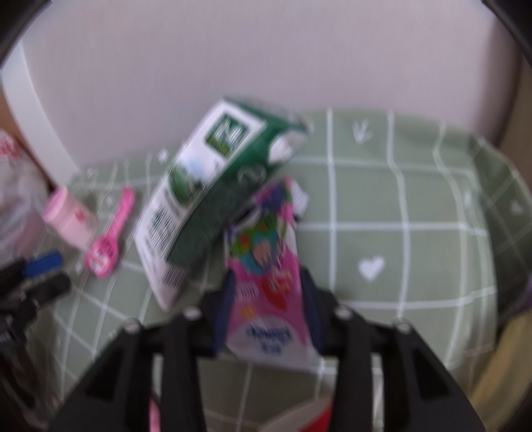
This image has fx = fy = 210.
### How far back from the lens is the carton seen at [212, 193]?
11.3 cm

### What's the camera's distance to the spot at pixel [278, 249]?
10.3 cm

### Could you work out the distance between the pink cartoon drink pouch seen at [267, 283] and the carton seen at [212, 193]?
5.8 cm

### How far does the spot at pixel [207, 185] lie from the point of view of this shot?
11.4 cm

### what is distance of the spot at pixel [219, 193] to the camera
11.4 cm

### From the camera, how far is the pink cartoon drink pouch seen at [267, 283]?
10.2 cm

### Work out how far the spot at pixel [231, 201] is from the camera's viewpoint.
11.8 cm

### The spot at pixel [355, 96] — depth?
12.1 cm

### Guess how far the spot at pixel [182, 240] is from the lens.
12.1 cm

